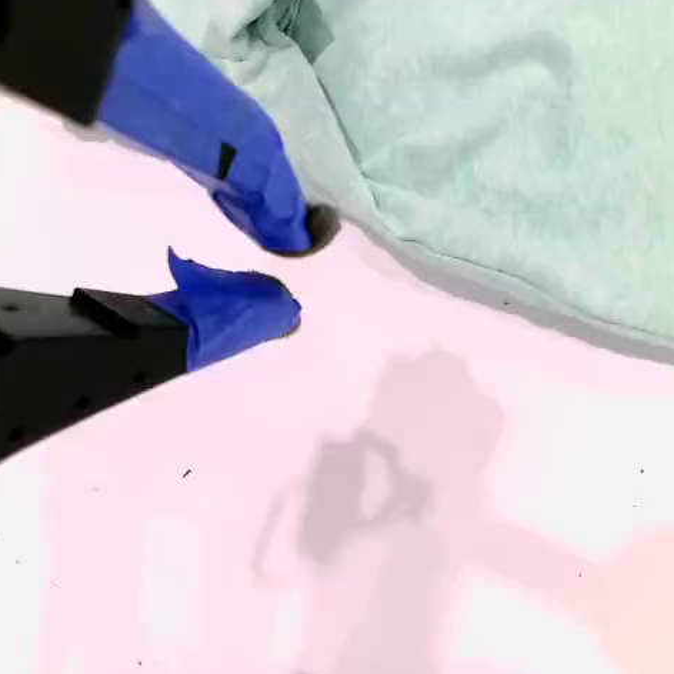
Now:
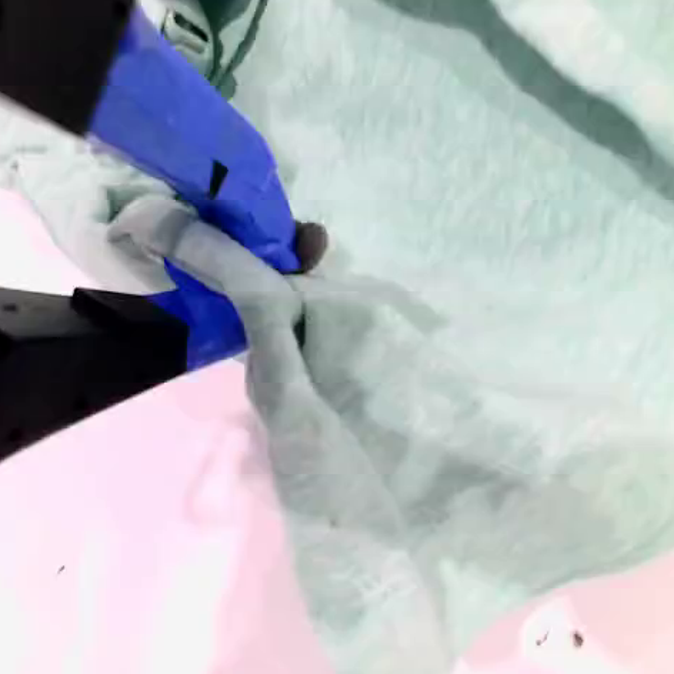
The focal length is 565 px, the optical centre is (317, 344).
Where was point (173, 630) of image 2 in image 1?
[293, 552]
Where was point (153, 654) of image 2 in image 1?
[272, 581]
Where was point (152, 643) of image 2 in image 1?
[270, 569]
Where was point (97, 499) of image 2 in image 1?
[205, 435]
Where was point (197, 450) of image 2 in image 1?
[310, 370]
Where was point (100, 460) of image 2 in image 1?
[207, 396]
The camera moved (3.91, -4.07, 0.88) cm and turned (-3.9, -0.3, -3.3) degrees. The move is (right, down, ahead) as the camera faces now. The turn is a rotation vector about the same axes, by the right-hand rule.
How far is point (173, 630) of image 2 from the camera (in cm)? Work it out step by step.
In image 1: (293, 552)
Lens distortion: small
Corrected for the turn = (293, 552) rotated by (3.9, 0.3, 3.3) degrees = (286, 508)
Shift in y = 508 - 630 = -122 px
Pixels from centre = 508 - 344 = 164 px
Depth = (focal length * move down - pixels from centre * move ahead) / shift = (565 * (-4.07) - 164 * 0.88) / (-122) = (-2299.55 - 144.32) / (-122) = -2443.87 / (-122) = 20.0 cm
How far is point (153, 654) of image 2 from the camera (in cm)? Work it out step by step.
In image 1: (272, 581)
Lens distortion: small
Corrected for the turn = (272, 581) rotated by (3.9, 0.3, 3.3) degrees = (264, 534)
Shift in y = 534 - 654 = -120 px
Pixels from centre = 534 - 344 = 190 px
Depth = (focal length * move down - pixels from centre * move ahead) / shift = (565 * (-4.07) - 190 * 0.88) / (-120) = (-2299.55 - 167.2) / (-120) = -2466.75 / (-120) = 20.6 cm
